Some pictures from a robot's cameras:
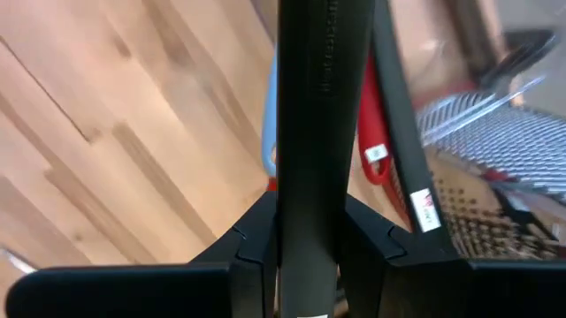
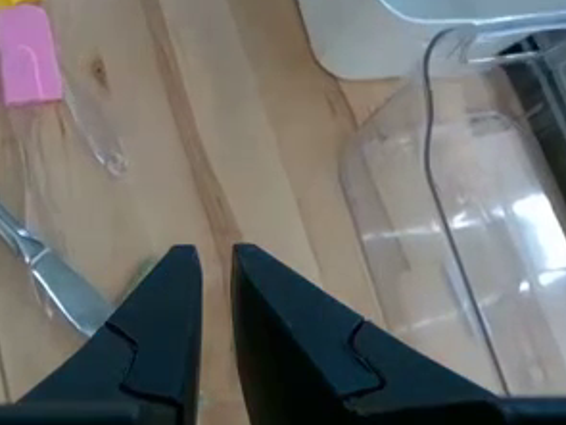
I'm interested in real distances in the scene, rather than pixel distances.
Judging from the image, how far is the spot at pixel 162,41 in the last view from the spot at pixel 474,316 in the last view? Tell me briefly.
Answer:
I get 24.2 cm.
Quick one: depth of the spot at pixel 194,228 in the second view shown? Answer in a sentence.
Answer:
The spot at pixel 194,228 in the second view shown sits about 33.8 cm away.
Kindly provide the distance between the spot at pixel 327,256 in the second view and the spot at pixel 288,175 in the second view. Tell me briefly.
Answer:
About 5.1 cm, straight-line.
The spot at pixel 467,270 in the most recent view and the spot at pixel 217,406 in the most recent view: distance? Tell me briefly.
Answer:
Around 17.2 cm.
